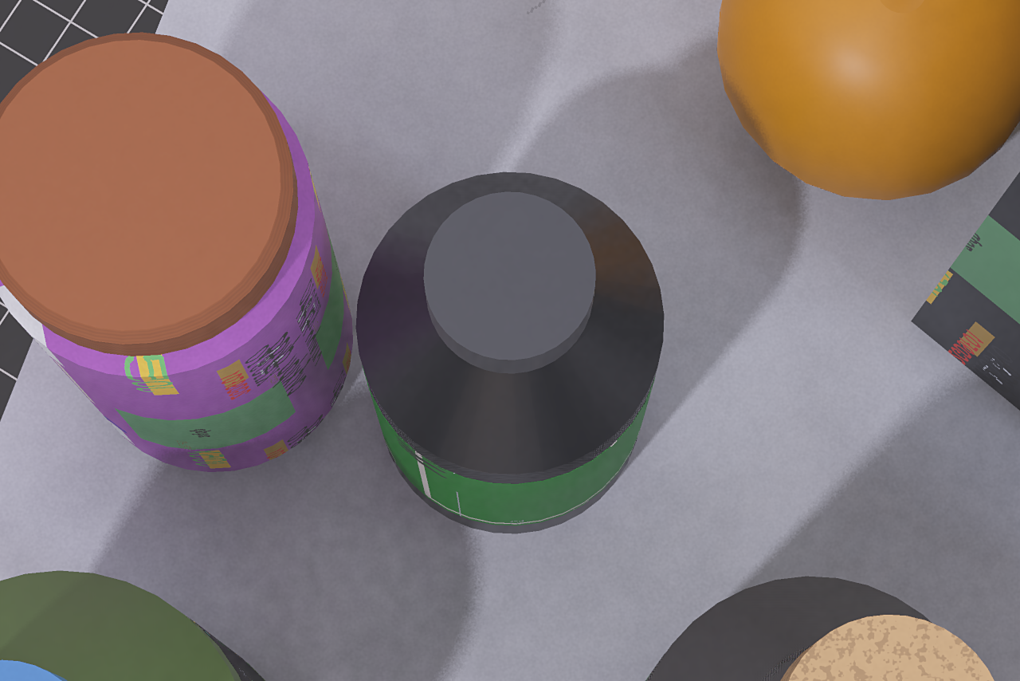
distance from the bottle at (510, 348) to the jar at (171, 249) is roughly 61 mm
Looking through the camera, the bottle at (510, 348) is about 465 mm away.
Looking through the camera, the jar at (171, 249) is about 457 mm away.
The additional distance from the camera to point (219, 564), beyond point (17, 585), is 121 mm.
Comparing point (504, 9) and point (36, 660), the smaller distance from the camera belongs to point (36, 660).
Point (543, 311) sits 466 mm from the camera.
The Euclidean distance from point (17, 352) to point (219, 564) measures 801 mm.
